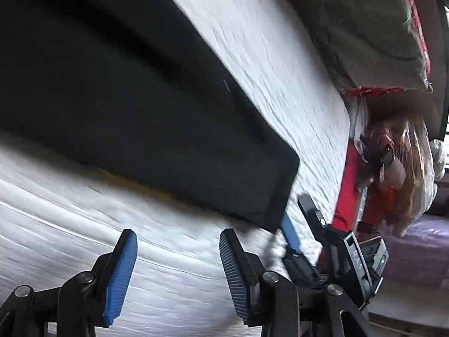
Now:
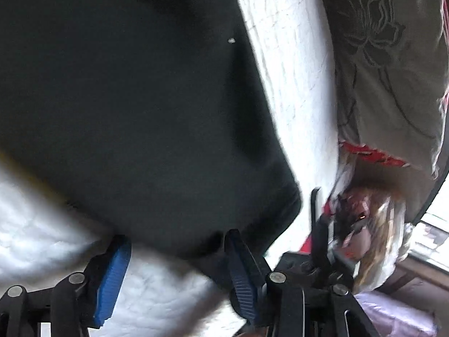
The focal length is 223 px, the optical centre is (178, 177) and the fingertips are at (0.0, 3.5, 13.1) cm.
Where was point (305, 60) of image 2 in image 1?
[278, 52]
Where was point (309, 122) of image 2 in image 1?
[299, 94]
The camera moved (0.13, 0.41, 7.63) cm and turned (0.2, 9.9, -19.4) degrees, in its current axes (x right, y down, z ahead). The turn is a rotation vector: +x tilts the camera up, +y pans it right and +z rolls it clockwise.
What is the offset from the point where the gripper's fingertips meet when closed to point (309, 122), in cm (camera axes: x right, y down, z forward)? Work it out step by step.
In image 1: (299, 94)
Lens distortion: too large to triangulate
Estimated depth ≈ 22.8 cm
Right of the camera ≈ 15.6 cm
Down from the camera ≈ -6.5 cm
From the fingertips = (right, down, depth) − fingertips = (15.6, -6.5, 22.8) − (0.0, 3.5, 13.1) = (15.6, -10.0, 9.7) cm
Between the fingers? no
